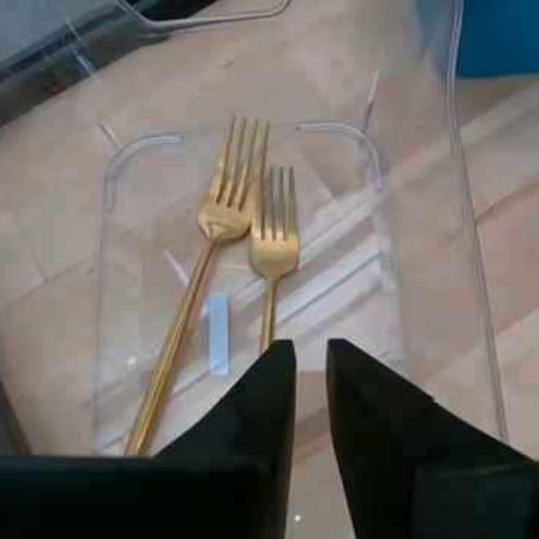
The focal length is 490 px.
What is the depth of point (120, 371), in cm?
23.3
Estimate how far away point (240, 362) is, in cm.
22.8
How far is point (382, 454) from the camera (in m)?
0.069
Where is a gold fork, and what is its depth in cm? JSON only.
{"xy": [274, 252], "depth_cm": 23.8}
